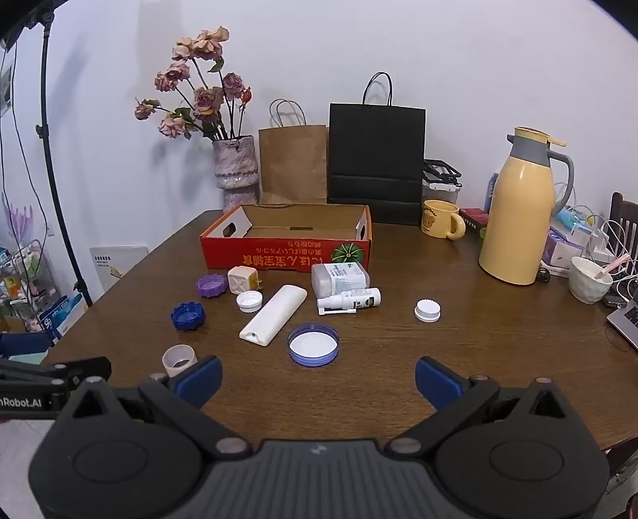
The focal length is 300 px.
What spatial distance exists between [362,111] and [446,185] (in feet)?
0.974

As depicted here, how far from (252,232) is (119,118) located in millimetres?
793

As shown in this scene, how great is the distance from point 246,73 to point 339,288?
75.1 centimetres

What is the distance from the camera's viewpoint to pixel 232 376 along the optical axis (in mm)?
347

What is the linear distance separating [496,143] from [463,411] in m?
0.960

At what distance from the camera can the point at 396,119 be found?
65.6 cm

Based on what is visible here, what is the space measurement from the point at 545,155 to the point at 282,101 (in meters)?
0.716

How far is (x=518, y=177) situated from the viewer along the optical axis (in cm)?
43.4

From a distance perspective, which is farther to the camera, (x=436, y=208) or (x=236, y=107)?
(x=236, y=107)

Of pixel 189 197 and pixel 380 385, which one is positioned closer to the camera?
pixel 380 385

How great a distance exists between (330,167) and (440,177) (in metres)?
0.300

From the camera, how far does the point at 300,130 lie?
75.3 centimetres

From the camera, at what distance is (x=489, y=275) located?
548 millimetres

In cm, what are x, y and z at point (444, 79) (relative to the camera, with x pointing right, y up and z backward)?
(36.2, 60.6, -64.9)

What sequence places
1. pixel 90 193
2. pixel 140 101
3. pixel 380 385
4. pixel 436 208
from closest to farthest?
pixel 380 385, pixel 436 208, pixel 140 101, pixel 90 193

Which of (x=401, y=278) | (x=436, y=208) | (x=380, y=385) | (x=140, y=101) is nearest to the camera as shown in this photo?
(x=380, y=385)

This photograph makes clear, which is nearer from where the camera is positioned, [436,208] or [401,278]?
[401,278]

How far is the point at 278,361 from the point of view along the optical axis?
1.210 feet

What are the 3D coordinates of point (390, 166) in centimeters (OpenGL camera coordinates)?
(18.6, 32.0, -72.0)

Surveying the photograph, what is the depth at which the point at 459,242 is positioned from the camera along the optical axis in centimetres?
68.4

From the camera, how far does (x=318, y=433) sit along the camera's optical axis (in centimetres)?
28.0

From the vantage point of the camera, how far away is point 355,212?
0.712 metres

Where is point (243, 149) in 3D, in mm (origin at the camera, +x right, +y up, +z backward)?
(-217, 389, -752)
